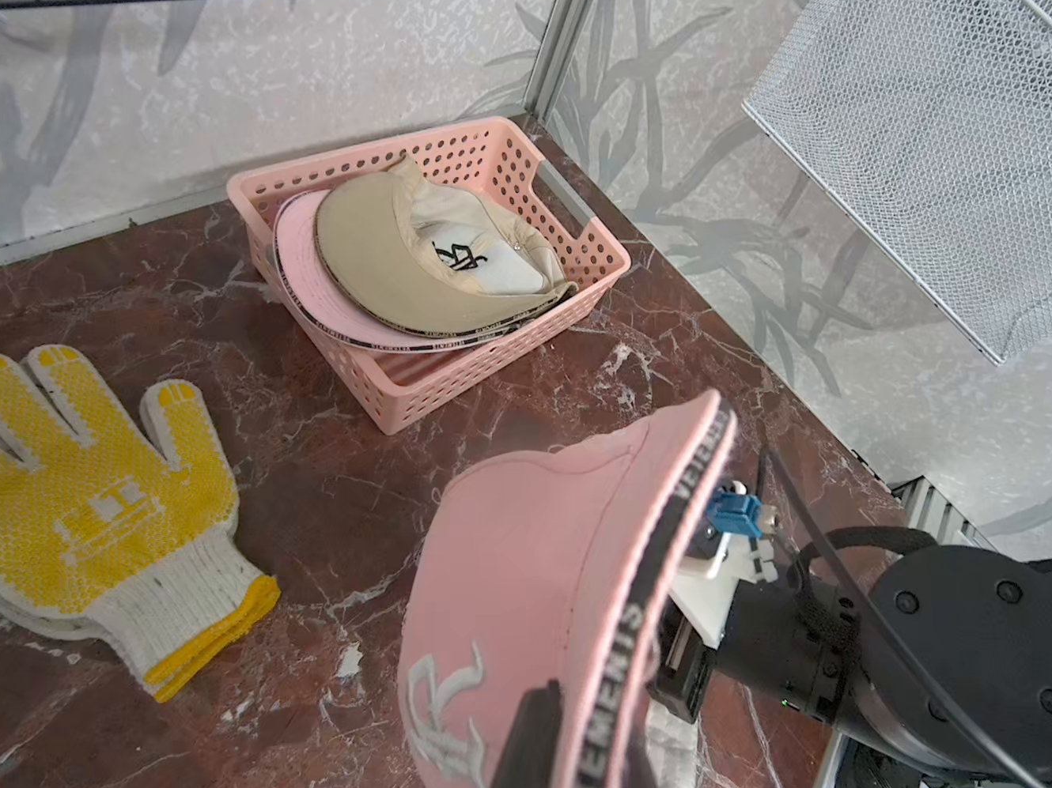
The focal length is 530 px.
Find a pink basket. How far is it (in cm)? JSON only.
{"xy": [478, 155], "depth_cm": 56.9}
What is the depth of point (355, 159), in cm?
46.5
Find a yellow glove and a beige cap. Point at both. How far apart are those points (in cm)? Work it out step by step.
Yellow glove: pixel (83, 533), depth ≈ 32.2 cm
Beige cap: pixel (384, 264), depth ≈ 41.0 cm
Offset in the image plane ≈ 23.2 cm
Depth offset = 41.0 - 32.2 = 8.8 cm
Total distance = sqrt(offset in the image plane^2 + depth offset^2) = sqrt(23.2^2 + 8.8^2) = 24.8 cm
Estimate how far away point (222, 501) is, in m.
0.36
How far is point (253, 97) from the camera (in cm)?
47.8
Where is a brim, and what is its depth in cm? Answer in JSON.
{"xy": [320, 300], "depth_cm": 36.7}
